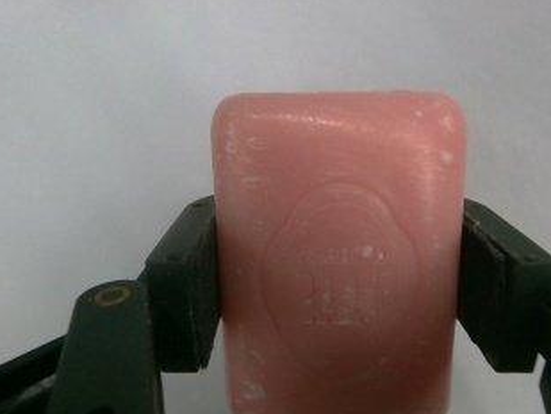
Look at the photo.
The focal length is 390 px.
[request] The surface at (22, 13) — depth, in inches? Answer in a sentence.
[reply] Seen from the camera, the surface at (22, 13) lies at a depth of 5.7 inches.
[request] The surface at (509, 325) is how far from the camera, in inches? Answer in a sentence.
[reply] The estimated depth of the surface at (509, 325) from the camera is 2.7 inches.
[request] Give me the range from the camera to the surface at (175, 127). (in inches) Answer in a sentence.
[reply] The surface at (175, 127) is at a depth of 5.5 inches.
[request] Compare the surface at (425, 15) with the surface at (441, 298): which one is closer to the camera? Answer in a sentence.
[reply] Of the two, the surface at (425, 15) and the surface at (441, 298), the one nearest the camera is the surface at (441, 298).
